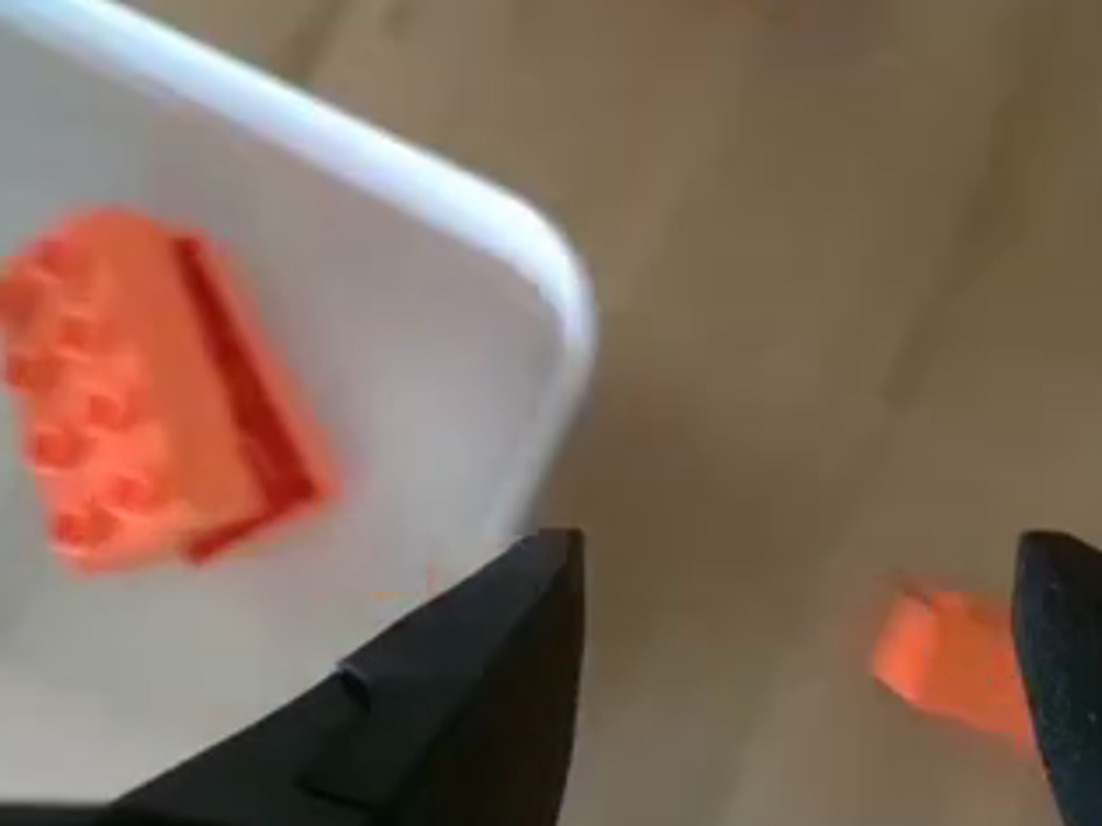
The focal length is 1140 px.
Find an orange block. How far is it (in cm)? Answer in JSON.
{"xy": [141, 397], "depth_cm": 20.7}
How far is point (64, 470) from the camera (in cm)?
20.9
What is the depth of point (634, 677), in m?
0.255
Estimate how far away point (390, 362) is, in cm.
25.6
